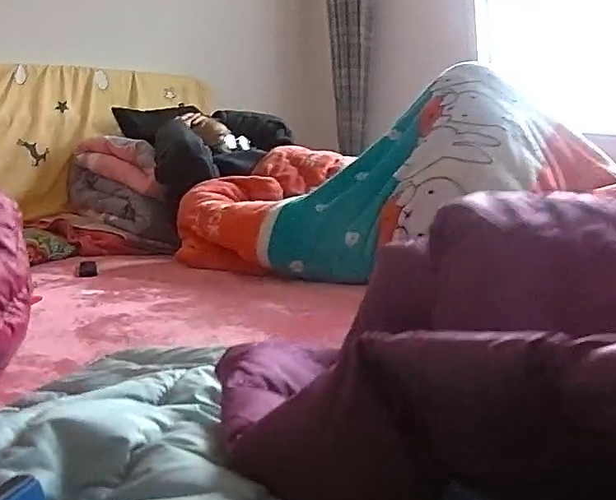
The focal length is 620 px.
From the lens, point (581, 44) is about 2.0 m away.
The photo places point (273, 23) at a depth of 2.3 m.
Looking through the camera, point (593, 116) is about 2.0 m away.
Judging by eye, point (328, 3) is 2.4 m from the camera.
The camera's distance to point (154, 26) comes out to 1.9 m.
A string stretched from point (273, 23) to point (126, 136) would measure 1.0 m.
